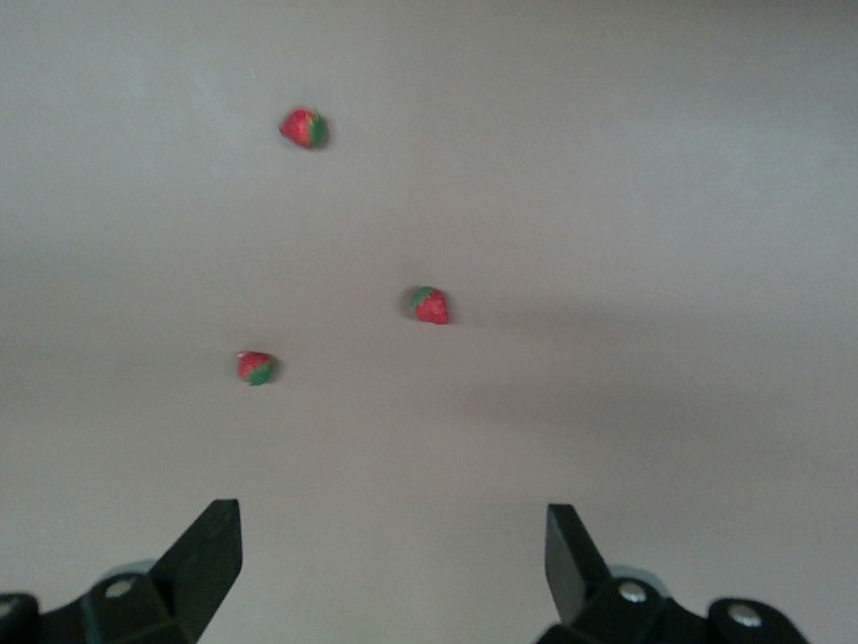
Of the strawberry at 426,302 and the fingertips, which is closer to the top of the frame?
The strawberry at 426,302 is closer to the top edge than the fingertips.
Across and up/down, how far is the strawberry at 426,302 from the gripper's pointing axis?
You'd move 0.9cm right and 4.3cm up.
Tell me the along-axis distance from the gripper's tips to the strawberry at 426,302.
Something like 32.0cm.
